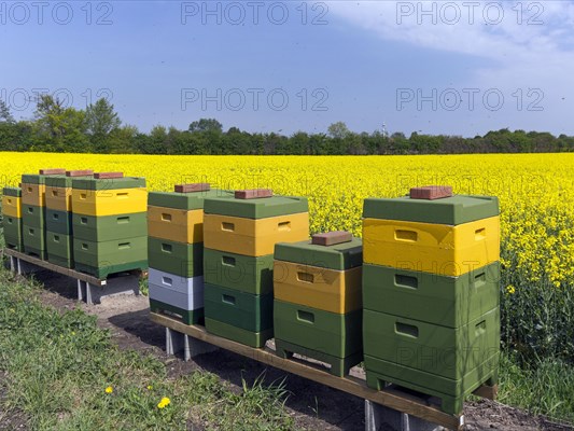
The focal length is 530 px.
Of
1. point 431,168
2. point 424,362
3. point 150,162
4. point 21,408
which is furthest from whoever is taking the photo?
point 150,162

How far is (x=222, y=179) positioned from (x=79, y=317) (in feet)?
41.4

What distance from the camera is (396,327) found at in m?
3.91

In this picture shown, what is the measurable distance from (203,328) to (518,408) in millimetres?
3113

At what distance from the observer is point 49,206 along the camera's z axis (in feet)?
27.8

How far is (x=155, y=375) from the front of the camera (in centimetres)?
536

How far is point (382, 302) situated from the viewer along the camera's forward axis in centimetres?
394

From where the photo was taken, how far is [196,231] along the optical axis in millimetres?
5569

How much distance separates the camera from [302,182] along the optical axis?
15055mm

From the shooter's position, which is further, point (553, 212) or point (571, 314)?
point (553, 212)

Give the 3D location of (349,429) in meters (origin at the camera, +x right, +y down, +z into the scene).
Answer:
(0.52, 1.76, 4.34)

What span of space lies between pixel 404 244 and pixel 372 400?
125cm

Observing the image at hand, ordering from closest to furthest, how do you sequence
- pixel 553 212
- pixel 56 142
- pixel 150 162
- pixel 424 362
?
pixel 424 362 → pixel 553 212 → pixel 150 162 → pixel 56 142

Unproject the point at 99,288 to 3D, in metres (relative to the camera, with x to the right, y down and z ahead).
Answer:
(-2.83, 1.10, 7.93)

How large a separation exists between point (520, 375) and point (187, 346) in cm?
339

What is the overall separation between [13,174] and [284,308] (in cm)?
1798

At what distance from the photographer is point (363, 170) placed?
2247cm

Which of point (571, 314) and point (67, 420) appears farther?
point (571, 314)

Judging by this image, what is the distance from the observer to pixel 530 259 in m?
5.82

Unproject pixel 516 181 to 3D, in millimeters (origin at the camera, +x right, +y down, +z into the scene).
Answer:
(6423, -950, 14725)

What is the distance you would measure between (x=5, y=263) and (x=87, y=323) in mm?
4406

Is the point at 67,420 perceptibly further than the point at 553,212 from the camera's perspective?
No

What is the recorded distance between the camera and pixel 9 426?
4.25m
